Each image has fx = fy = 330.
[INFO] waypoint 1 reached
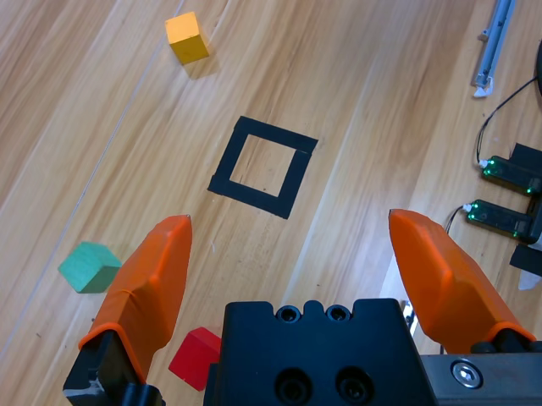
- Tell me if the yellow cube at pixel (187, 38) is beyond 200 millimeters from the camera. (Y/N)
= Y
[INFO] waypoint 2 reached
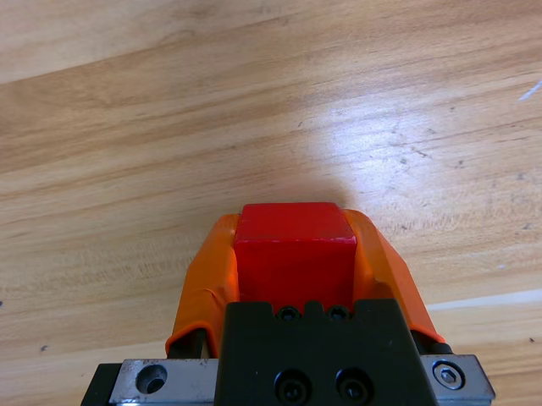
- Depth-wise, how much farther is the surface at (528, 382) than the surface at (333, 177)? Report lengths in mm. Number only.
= 32
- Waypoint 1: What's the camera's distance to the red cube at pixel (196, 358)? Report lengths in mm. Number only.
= 315
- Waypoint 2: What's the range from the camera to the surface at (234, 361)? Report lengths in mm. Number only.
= 64
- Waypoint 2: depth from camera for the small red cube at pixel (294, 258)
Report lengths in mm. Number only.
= 109
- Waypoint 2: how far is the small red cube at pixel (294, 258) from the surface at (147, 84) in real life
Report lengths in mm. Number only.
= 93
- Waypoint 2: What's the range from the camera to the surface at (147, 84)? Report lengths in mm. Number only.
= 136
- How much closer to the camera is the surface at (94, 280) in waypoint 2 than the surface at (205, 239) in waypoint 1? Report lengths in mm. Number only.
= 216
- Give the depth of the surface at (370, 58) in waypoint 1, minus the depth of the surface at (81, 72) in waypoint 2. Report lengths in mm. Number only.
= 273
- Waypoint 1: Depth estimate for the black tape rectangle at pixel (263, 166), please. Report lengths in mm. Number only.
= 395
